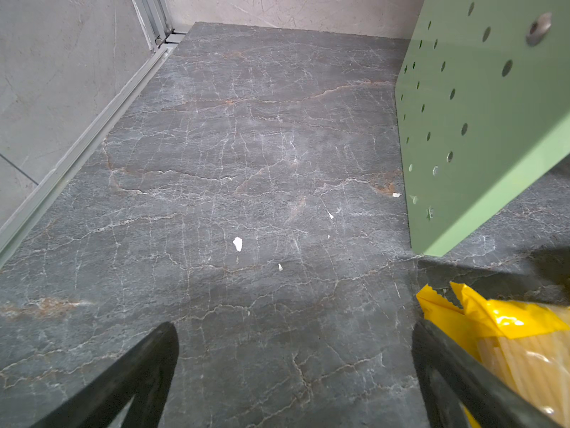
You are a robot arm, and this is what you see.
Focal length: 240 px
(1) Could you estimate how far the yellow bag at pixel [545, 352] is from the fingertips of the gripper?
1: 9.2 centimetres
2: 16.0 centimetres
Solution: 1: 9.2 centimetres
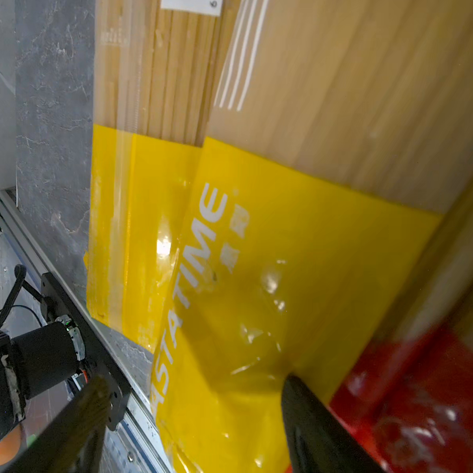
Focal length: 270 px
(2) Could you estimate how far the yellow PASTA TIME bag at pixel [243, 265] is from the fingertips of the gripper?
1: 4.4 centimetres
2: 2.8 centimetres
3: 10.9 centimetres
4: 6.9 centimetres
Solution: 1: 4.4 centimetres
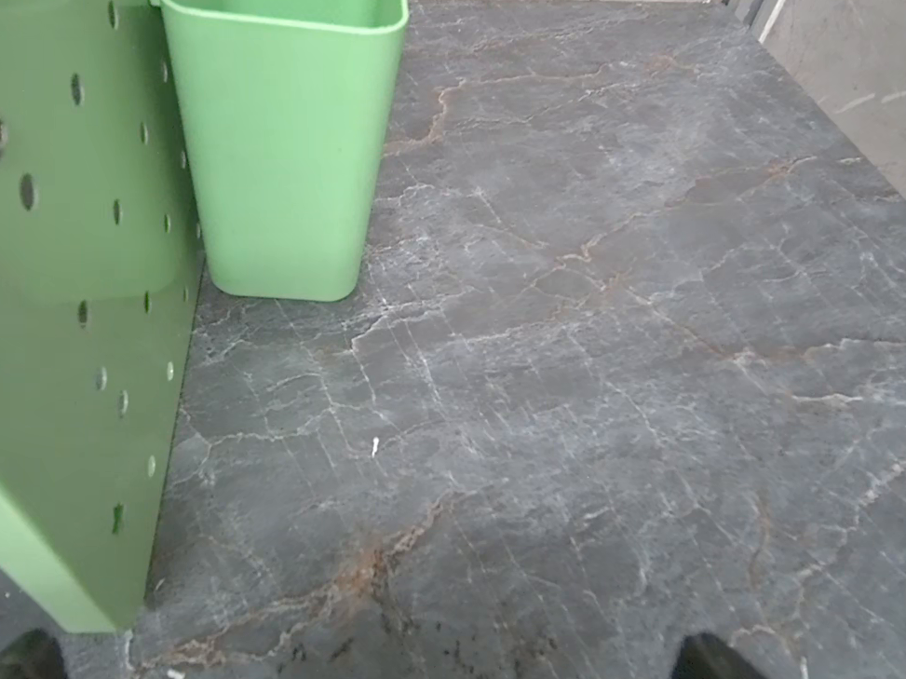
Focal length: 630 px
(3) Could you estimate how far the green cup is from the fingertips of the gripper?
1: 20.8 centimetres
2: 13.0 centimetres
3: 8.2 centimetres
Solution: 2: 13.0 centimetres
